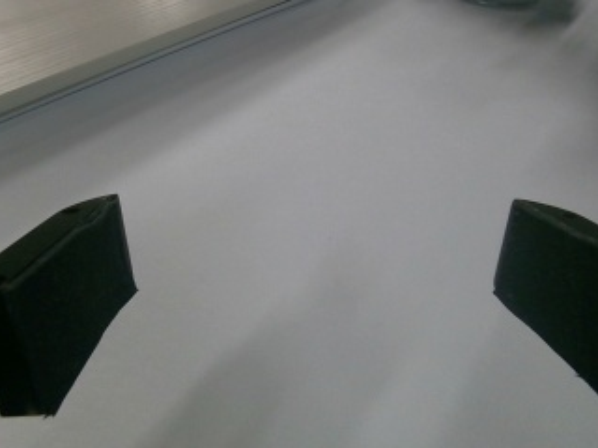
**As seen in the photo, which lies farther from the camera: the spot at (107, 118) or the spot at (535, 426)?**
the spot at (107, 118)

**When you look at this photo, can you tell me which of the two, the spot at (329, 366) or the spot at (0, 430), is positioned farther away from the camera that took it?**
the spot at (329, 366)

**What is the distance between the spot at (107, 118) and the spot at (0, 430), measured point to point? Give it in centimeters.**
15.9 cm

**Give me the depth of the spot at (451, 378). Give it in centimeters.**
15.4 cm

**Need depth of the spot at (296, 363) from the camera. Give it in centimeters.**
15.1 cm

